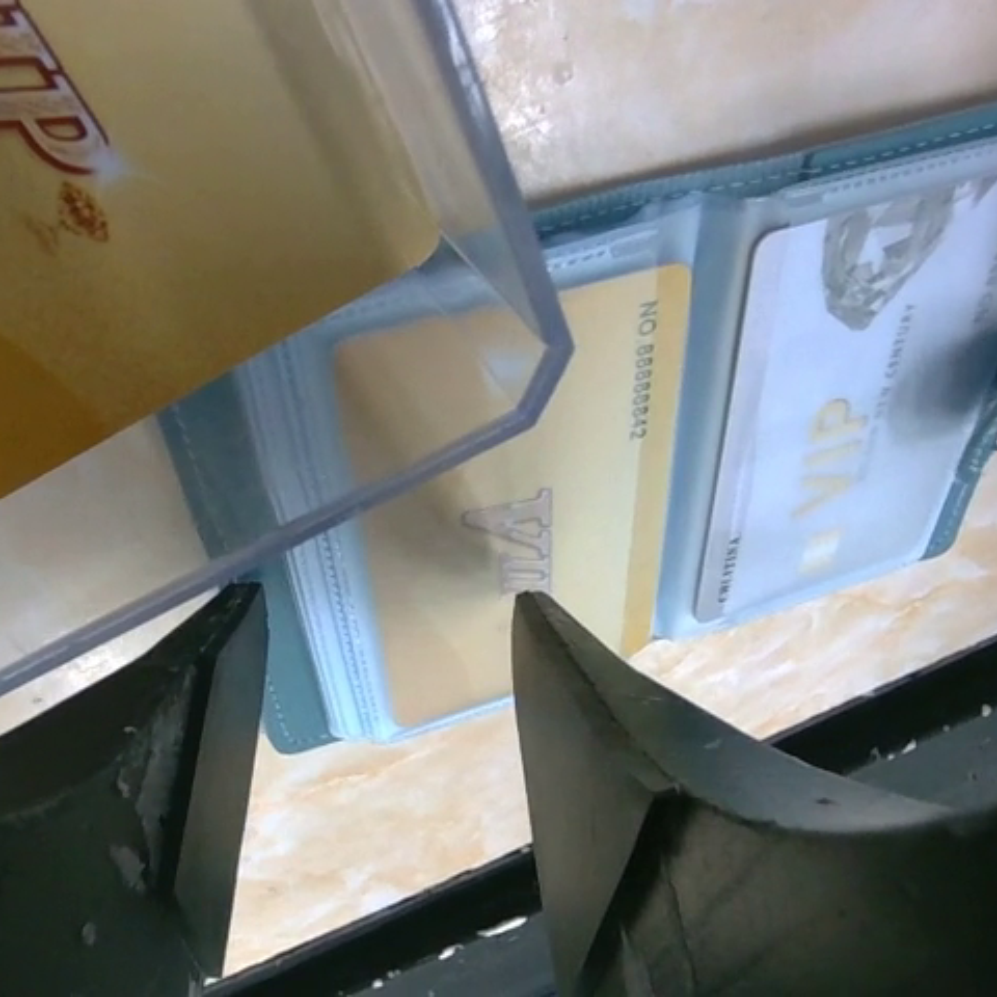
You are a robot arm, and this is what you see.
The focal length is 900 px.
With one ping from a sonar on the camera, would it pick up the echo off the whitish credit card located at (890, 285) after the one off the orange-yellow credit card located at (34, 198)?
yes
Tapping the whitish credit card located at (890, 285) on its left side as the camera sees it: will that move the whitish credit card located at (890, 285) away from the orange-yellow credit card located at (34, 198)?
yes
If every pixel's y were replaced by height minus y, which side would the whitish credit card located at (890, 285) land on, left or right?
right
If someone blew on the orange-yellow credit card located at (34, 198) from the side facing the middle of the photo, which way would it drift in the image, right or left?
left
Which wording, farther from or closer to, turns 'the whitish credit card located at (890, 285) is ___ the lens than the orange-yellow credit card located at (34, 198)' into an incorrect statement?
closer to
